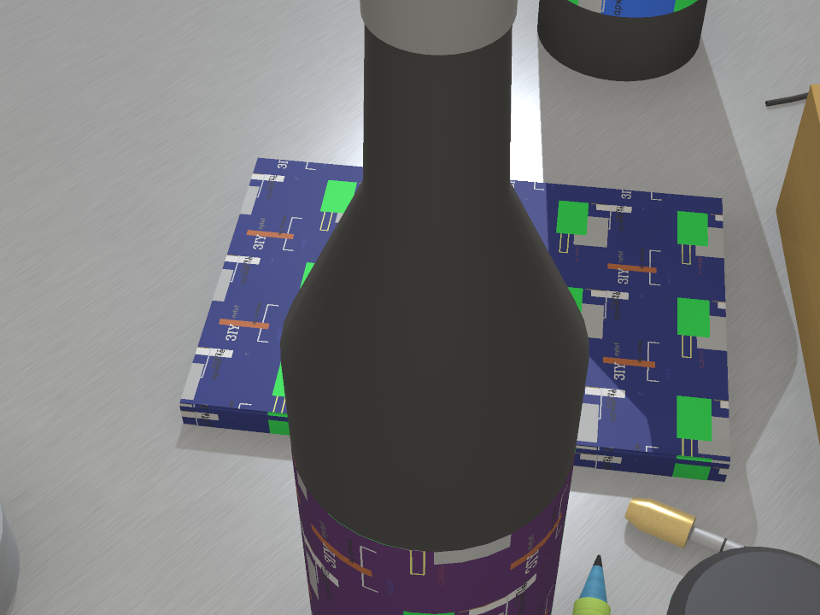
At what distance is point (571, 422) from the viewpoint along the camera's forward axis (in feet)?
1.046

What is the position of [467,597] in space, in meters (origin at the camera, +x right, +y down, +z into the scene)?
(0.015, 0.076, 0.345)

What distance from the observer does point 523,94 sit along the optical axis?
0.681 meters

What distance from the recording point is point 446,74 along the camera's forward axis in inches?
9.70

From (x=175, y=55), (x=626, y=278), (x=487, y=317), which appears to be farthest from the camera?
(x=175, y=55)

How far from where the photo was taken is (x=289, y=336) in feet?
1.045

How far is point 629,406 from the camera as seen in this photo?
52.8 cm

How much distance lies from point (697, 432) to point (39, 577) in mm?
258

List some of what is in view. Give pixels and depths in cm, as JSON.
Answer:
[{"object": "plug", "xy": [673, 525], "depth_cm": 49.3}]

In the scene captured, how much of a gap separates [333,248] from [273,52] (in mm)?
429

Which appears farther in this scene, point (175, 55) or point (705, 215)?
point (175, 55)

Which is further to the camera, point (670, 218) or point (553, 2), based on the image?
point (553, 2)

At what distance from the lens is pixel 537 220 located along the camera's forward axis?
0.600m

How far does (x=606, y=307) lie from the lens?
564 mm

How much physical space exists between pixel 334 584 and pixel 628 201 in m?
0.302

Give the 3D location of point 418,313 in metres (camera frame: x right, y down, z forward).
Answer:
(0.002, 0.001, 0.284)

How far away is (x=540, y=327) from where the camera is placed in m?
0.298

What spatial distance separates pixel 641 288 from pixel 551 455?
0.266 meters
